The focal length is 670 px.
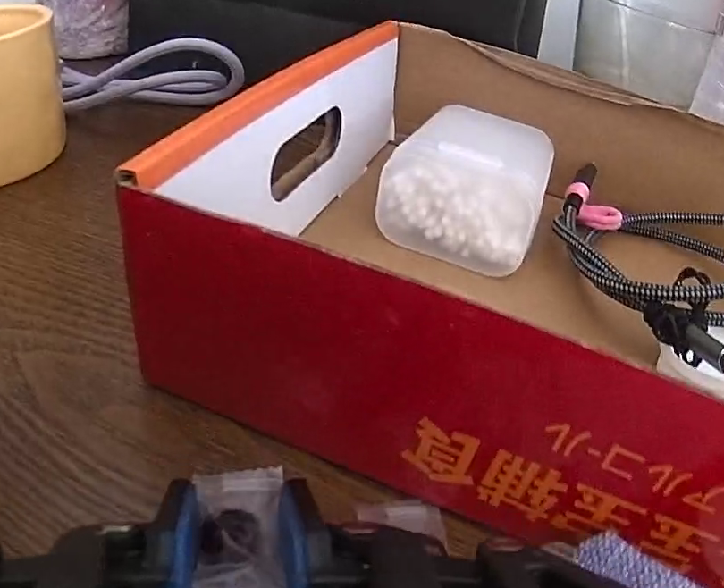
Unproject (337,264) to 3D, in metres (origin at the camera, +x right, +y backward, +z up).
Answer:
(-0.005, -0.142, 0.006)

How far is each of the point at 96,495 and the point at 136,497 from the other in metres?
0.011

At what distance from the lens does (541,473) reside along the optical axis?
15.2cm

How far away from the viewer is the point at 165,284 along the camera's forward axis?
0.168 m

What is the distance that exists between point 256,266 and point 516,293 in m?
0.144

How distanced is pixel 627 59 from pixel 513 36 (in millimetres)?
88

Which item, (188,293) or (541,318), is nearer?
(188,293)

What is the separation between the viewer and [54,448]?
174mm

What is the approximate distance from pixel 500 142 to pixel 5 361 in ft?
0.720

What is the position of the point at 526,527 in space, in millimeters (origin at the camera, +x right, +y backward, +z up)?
(46, -166, -60)

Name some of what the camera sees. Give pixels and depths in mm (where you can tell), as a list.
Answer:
- clear snack packet (235, 538)
- plastic case (463, 198): 261 mm
- box (324, 341): 156 mm
- cable (673, 252)

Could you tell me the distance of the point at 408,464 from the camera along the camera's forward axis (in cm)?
16.9

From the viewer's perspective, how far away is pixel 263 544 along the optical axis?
0.373ft

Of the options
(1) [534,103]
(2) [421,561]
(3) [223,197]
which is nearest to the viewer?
(2) [421,561]

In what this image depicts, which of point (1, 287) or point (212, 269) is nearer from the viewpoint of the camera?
point (212, 269)

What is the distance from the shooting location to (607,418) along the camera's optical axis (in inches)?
5.33

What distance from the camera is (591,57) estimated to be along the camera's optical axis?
1.208ft

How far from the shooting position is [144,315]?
0.179 meters
